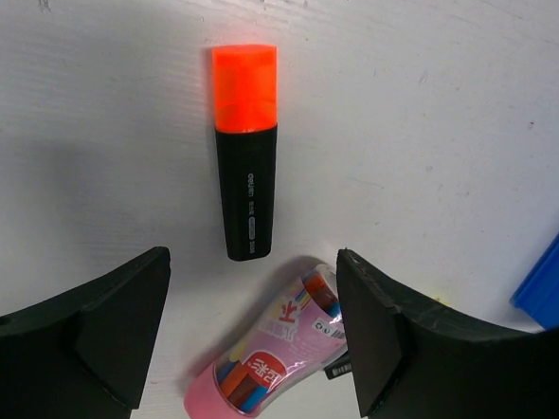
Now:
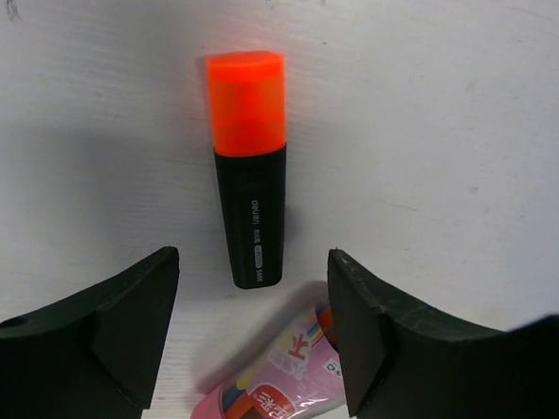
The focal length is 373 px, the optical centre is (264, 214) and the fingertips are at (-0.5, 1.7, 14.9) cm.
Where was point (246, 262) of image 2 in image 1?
[241, 233]
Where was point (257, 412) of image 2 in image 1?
[251, 379]
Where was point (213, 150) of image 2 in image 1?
[214, 128]
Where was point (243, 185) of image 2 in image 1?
[241, 159]
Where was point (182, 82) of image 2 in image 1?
[187, 70]
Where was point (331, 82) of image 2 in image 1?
[312, 73]
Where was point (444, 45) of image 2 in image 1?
[401, 43]
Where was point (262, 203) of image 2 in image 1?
[257, 177]
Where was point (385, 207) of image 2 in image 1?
[358, 184]
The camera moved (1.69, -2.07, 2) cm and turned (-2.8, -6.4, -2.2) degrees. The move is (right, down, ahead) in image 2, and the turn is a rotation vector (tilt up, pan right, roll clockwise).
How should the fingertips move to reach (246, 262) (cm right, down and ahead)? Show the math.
Same point in image 1: (241, 233)
Lens distortion: small
Corrected for the turn = (241, 233) rotated by (2.8, 6.4, 2.2) degrees = (282, 215)
Disparity in y = 215 - 262 = -47 px
Pixels from centre = 215 - 214 = 1 px
Depth = (focal length * move down - pixels from centre * move ahead) / disparity = (373 * (-2.07) - 1 * 2) / (-47) = (-772.11 - 2) / (-47) = -774.11 / (-47) = 16.5 cm
Right of the camera = (x - centre x) * depth / focal length = (246 - 264) * 16.5 / 373 = -0.8 cm
Down from the camera = (y - centre y) * depth / focal length = (262 - 214) * 16.5 / 373 = 2.1 cm
Offset = (right, down, depth) - fingertips = (-0.8, 2.1, 16.5) - (-0.5, 1.7, 14.9) = (-0.3, 0.4, 1.6) cm
Would closing now pinch that exact spot? maybe
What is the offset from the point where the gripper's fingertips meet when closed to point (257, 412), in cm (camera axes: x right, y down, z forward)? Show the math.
Same point in image 1: (251, 379)
Lens distortion: small
Corrected for the turn = (251, 379) rotated by (2.8, 6.4, 2.2) degrees = (287, 358)
Disparity in y = 358 - 412 = -54 px
Pixels from centre = 358 - 214 = 144 px
Depth = (focal length * move down - pixels from centre * move ahead) / disparity = (373 * (-2.07) - 144 * 2) / (-54) = (-772.11 - 288) / (-54) = -1060.11 / (-54) = 19.6 cm
Right of the camera = (x - centre x) * depth / focal length = (257 - 264) * 19.6 / 373 = -0.4 cm
Down from the camera = (y - centre y) * depth / focal length = (412 - 214) * 19.6 / 373 = 10.4 cm
Offset = (right, down, depth) - fingertips = (-0.4, 10.4, 19.6) - (-0.5, 1.7, 14.9) = (0.1, 8.7, 4.7) cm
Would closing now pinch that exact spot? no
